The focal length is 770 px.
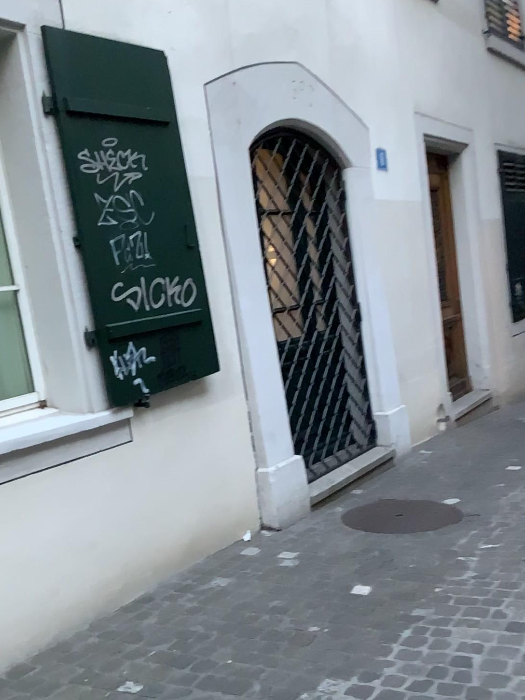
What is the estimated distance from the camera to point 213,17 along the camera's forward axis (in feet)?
14.4

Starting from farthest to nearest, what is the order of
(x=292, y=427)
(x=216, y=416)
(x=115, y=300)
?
1. (x=292, y=427)
2. (x=216, y=416)
3. (x=115, y=300)

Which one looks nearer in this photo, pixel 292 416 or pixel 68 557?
pixel 68 557

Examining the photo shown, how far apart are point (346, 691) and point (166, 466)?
1.66 metres

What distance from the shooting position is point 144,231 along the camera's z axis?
377 cm

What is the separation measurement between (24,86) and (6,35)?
0.22m

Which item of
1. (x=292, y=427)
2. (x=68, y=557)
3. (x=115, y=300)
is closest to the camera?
(x=68, y=557)

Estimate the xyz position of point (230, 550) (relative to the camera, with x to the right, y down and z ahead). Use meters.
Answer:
(-0.17, 1.09, 4.17)

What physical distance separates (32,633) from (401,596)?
1.55 metres

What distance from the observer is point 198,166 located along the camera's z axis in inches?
166

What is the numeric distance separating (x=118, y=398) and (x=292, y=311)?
1.62 m

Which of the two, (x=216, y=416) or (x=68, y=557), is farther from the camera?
(x=216, y=416)

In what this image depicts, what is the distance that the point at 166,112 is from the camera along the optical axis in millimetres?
3938

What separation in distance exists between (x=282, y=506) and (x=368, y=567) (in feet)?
3.25

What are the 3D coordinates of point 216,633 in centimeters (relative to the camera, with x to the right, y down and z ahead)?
(-19, 115, 312)

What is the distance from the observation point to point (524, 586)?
324 centimetres

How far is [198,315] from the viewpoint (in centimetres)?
404

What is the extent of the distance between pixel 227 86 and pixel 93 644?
10.1 ft

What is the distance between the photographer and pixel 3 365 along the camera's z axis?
3486mm

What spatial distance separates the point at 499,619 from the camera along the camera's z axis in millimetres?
2951

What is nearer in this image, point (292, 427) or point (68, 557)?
point (68, 557)

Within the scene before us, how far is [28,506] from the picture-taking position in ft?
10.5

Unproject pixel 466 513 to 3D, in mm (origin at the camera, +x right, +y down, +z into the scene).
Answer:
(1186, 953, 4424)
